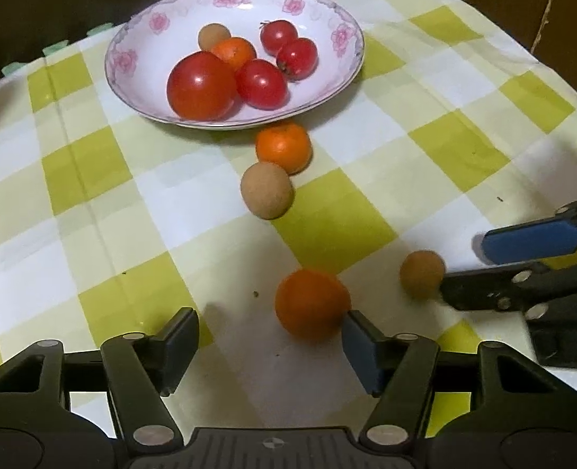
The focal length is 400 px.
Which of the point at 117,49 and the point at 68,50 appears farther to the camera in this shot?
the point at 68,50

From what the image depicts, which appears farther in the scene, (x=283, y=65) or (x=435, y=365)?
(x=283, y=65)

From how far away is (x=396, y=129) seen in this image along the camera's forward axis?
9.71 inches

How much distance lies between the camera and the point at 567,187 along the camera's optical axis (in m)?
0.228

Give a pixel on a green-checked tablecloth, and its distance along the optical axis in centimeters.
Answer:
(460, 70), 28.0 centimeters

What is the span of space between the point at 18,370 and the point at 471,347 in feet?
0.611

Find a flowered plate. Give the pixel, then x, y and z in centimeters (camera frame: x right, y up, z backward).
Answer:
(126, 54), at (-11.5, 12.8, -24.5)

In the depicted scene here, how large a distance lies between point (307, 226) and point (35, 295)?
0.151m

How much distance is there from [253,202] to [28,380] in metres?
0.142

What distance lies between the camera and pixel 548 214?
21.6cm

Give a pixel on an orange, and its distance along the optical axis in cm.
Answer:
(312,303), 15.2 cm

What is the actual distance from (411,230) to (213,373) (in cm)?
12.6

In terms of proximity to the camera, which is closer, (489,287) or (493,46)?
(489,287)

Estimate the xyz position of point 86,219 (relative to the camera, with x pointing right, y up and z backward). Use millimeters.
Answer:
(-114, 8, -204)

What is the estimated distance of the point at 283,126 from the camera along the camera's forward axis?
21.4 cm

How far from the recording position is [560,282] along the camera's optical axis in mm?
105

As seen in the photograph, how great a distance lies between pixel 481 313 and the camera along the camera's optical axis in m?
0.185

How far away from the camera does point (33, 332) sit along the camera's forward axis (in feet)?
0.550

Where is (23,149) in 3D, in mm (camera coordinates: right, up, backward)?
(-187, 60, -230)

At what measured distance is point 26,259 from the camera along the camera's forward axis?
0.188m
